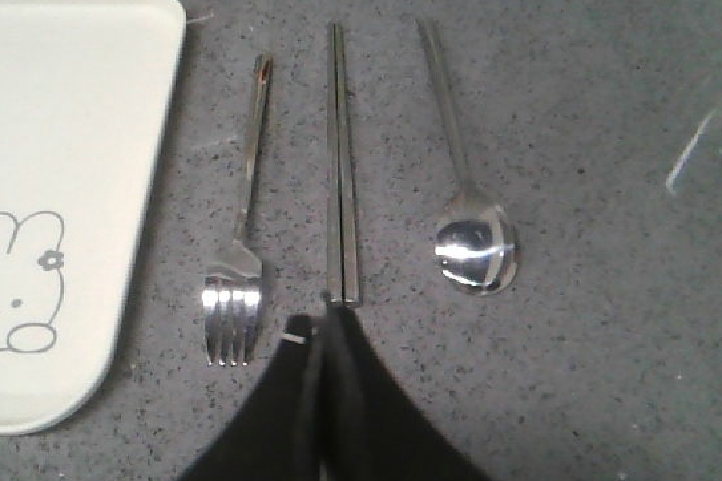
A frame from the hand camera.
Would the steel fork near (240, 254) be cut away before the middle if you cropped the photo bit by bit from its left side?
Options: no | yes
yes
When pixel columns are numbered from the left, which object has the smaller column index, the spoon near (466, 214) or the steel fork near (240, 254)?
Options: the steel fork | the spoon
the steel fork
